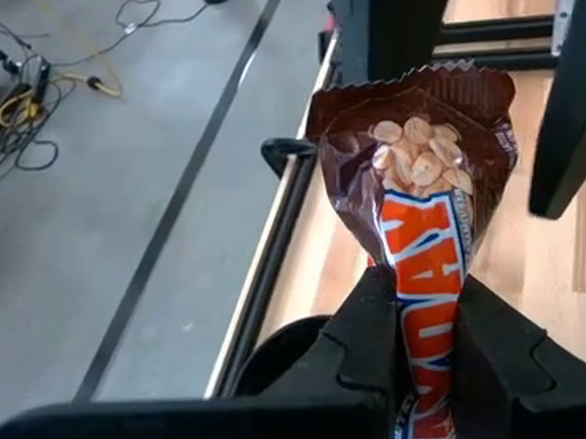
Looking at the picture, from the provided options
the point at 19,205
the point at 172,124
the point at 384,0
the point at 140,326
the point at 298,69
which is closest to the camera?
the point at 384,0

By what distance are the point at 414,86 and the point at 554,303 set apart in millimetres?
436

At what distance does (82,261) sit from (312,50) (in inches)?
48.41

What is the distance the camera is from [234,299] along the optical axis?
1677 mm

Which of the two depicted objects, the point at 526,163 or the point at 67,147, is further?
the point at 67,147

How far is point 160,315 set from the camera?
1.796 m

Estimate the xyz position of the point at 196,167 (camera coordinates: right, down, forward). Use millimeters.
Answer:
(-366, -203, 2085)

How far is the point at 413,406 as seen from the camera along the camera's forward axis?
0.089 meters

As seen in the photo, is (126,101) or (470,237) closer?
(470,237)

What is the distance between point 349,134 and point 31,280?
2341mm

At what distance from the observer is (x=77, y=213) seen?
2.268m

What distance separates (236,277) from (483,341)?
5.475 ft

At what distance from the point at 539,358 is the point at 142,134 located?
241.0 cm

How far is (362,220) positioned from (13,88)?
330.7 centimetres

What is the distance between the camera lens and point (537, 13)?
616mm

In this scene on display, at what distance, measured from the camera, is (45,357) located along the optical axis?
6.379ft

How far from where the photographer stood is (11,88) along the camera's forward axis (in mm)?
2971

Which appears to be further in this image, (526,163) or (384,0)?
(526,163)

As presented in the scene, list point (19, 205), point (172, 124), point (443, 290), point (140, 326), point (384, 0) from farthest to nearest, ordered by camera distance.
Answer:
point (19, 205), point (172, 124), point (140, 326), point (384, 0), point (443, 290)

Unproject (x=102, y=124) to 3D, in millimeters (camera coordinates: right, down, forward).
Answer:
(-860, -438, 2509)

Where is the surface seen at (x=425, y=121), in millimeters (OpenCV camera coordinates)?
(23, -17, 87)

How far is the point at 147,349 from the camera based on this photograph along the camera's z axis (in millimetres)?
1748

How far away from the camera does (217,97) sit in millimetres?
2251
